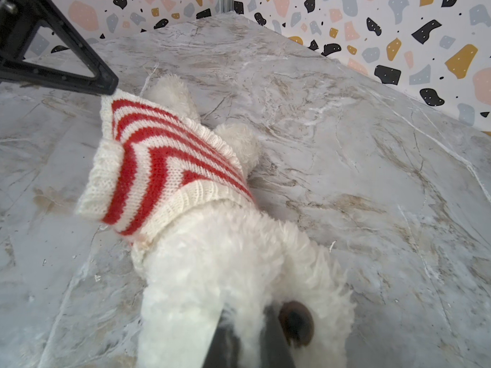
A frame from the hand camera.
For horizontal centring in the image, the red-and-white striped knit sweater located at <166, 167> has to move to the right.
the on-screen vertical direction for getting the fluffy cream teddy bear located at <216, 258> to the red-and-white striped knit sweater located at <166, 167> is up
the fluffy cream teddy bear located at <216, 258> is the destination; in depth from the camera, the red-and-white striped knit sweater located at <166, 167> goes closer
Compared with the fluffy cream teddy bear located at <216, 258>, the jaws are further to the right in the image.
